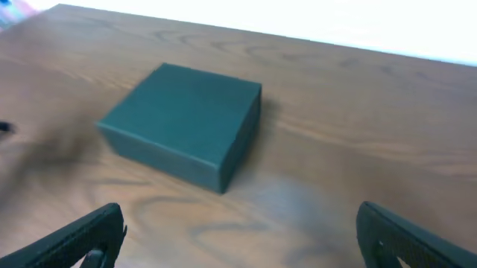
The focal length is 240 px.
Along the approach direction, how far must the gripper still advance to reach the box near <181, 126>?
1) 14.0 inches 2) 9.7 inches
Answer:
2
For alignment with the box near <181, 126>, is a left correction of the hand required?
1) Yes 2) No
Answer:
1
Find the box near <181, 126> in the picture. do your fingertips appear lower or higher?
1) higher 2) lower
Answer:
2
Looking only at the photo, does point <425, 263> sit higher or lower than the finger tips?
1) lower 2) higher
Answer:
1
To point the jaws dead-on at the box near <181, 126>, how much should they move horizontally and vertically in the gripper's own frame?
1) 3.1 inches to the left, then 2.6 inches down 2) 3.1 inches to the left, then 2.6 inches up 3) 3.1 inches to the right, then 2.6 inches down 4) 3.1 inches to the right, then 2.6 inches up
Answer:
1
